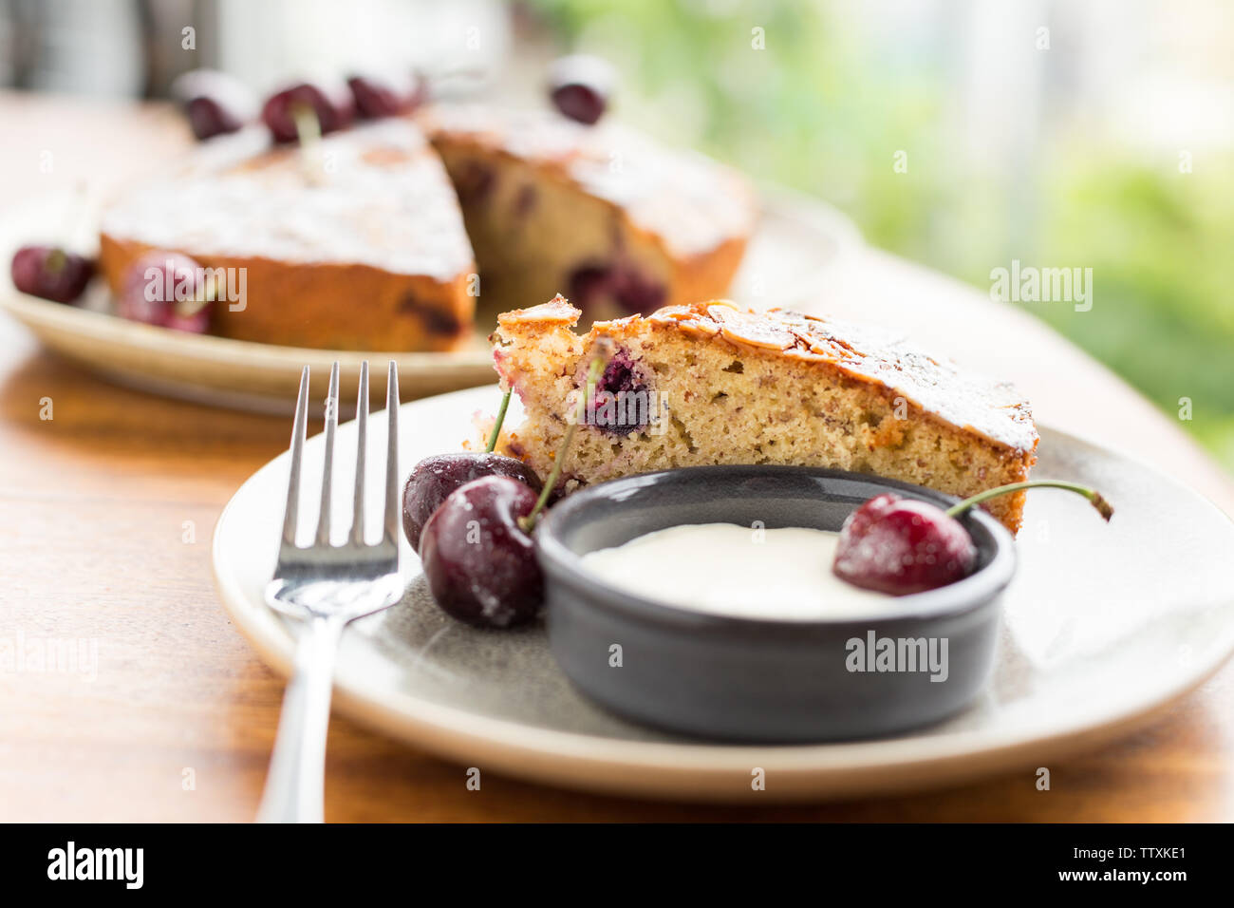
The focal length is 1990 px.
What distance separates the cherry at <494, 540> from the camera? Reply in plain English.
Depth: 15.4 inches.
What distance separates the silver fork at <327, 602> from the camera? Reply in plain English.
Depth: 15.3 inches.
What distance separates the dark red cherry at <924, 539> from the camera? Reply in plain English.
Depth: 14.5 inches.
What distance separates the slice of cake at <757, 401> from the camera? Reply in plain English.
Depth: 16.8 inches.
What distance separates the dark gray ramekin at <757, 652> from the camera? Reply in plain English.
Depth: 13.4 inches.
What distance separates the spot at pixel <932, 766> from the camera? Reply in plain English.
Depth: 13.2 inches.
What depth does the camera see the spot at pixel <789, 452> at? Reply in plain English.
Close to 16.9 inches.
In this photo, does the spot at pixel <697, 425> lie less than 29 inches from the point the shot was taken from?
Yep.
